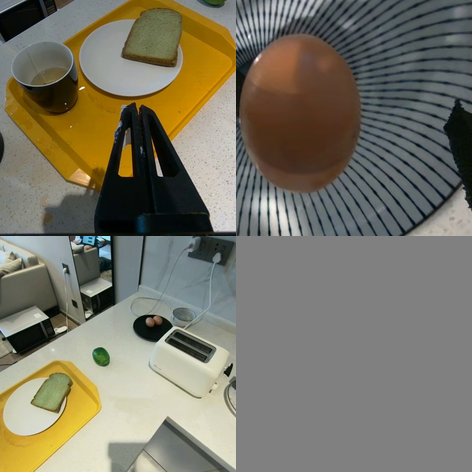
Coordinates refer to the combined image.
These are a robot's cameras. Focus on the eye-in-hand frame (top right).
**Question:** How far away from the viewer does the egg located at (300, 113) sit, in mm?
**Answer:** About 108 millimetres.

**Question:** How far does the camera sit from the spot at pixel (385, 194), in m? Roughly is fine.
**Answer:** About 0.17 metres.

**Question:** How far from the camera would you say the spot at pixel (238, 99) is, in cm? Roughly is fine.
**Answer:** About 14 centimetres.

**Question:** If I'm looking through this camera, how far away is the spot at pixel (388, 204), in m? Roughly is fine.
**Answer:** About 0.17 metres.

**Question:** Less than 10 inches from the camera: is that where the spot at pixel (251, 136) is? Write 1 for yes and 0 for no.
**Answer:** 1

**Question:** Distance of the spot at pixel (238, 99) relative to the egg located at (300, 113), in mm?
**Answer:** About 43 millimetres.

